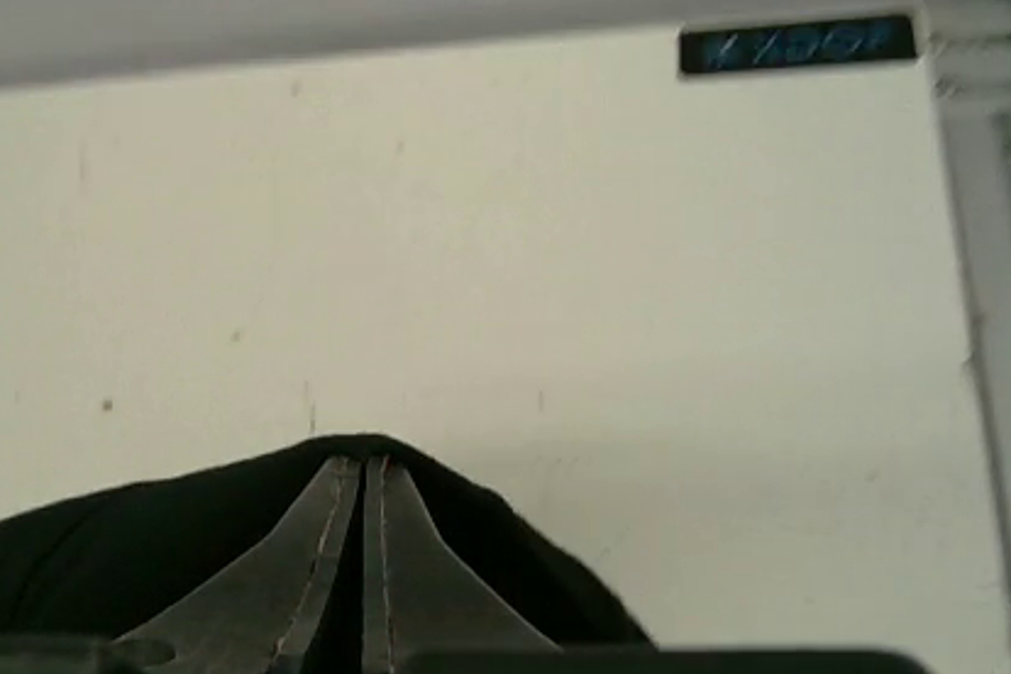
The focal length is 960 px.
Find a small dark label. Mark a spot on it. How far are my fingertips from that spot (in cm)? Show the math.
Where the fingertips would meet: at (365, 482), depth ~ 14.9 cm
Small dark label: at (858, 37), depth ~ 46.3 cm
Ahead = object depth - fingertip depth = 46.3 - 14.9 = 31.4 cm
Right of the fingertips ~ 22.7 cm
Down from the fingertips ~ -18.2 cm
Straight-line distance = sqrt(ahead**2 + right**2 + down**2) = sqrt(31.4**2 + 22.7**2 + (-18.2)**2) = 42.8 cm
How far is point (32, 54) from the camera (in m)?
0.59
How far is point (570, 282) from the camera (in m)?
0.44
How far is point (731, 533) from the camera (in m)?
0.38
